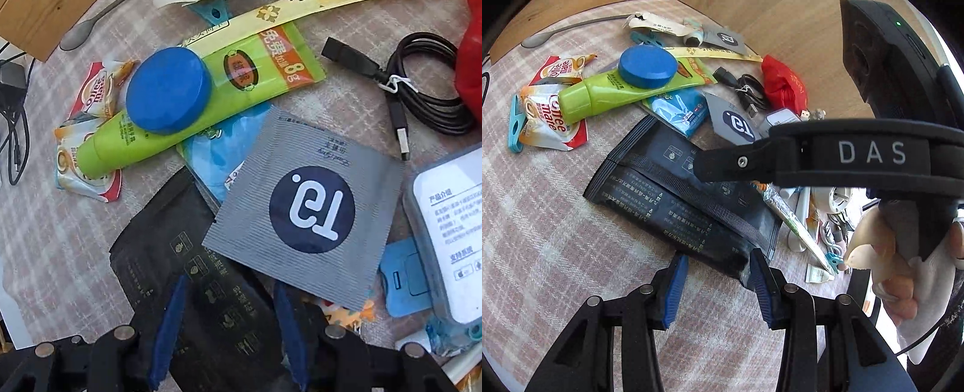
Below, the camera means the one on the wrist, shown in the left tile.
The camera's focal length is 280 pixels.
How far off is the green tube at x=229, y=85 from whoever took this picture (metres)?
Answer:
~0.136 m
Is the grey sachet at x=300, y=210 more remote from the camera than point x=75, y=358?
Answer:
yes
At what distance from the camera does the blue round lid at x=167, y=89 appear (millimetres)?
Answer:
~130 mm
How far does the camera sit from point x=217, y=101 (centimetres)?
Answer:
~13.7 cm
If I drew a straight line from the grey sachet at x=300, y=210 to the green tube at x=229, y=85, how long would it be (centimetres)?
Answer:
~7.3 cm
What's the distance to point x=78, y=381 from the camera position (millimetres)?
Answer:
~57 mm
